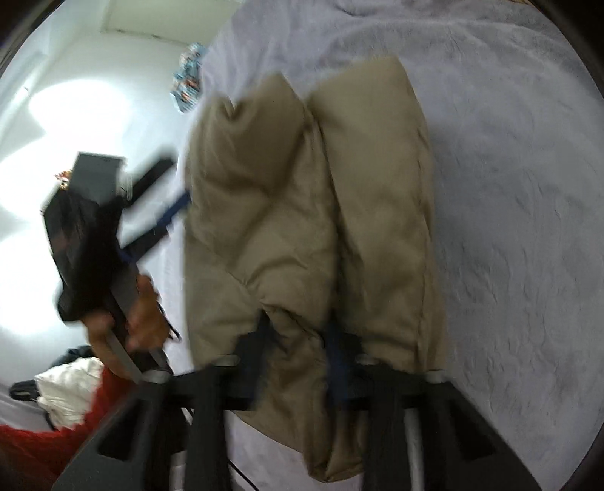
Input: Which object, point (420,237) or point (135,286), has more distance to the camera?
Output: point (135,286)
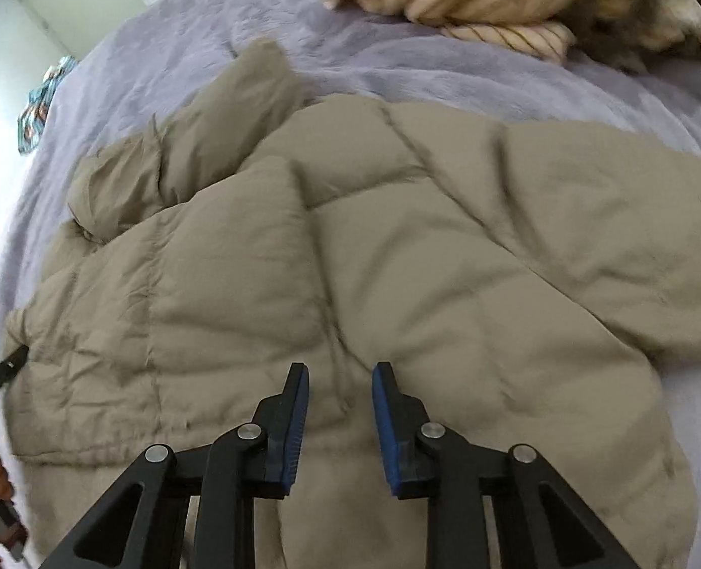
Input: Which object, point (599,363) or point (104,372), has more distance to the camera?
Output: point (104,372)
